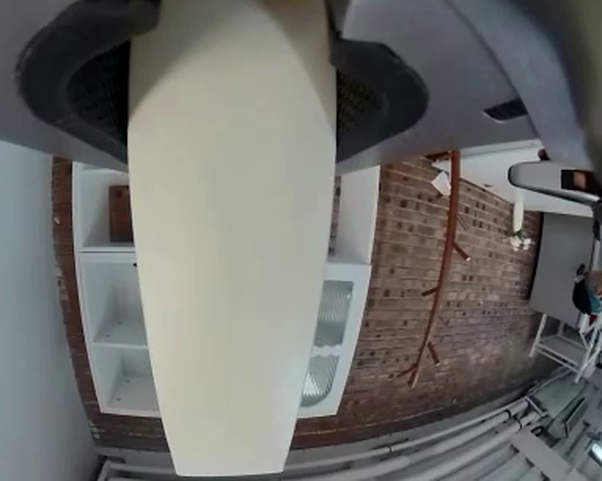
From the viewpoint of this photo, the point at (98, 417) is 77 cm away.
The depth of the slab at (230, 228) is 7 cm.
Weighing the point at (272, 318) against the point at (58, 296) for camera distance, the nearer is the point at (272, 318).
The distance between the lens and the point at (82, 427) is 69 cm.
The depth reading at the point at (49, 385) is 53 cm.
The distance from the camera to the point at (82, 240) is 54 cm.
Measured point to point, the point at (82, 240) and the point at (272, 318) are 79 cm apart.
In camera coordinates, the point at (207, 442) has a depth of 8 cm.
